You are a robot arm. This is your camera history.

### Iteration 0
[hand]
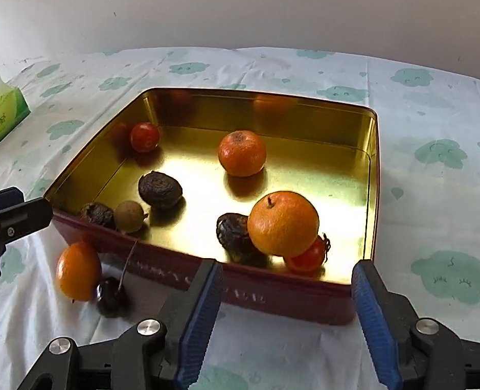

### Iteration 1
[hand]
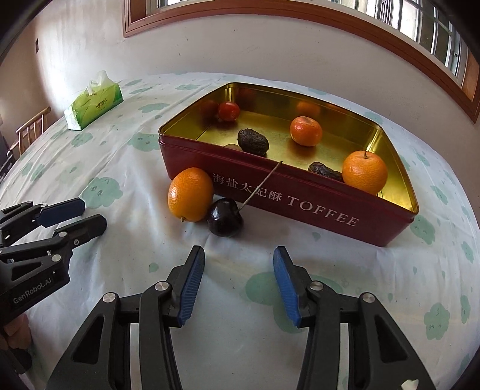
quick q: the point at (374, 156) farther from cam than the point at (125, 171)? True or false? false
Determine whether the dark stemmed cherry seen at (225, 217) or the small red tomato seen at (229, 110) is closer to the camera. the dark stemmed cherry
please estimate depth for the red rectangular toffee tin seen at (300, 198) around 0.131 metres
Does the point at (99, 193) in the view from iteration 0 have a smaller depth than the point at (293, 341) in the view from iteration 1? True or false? false
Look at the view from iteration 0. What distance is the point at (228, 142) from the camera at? around 0.263 metres
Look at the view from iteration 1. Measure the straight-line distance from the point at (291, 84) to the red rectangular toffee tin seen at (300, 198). around 0.414 metres
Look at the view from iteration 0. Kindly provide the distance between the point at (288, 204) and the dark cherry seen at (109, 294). around 0.129 metres
